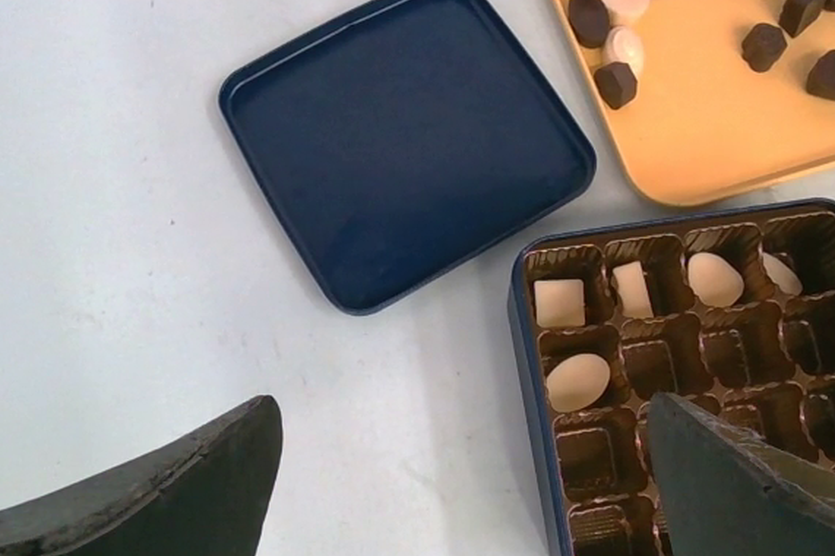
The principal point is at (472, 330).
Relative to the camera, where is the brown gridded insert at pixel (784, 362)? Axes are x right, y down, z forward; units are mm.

(161, 16, 324)

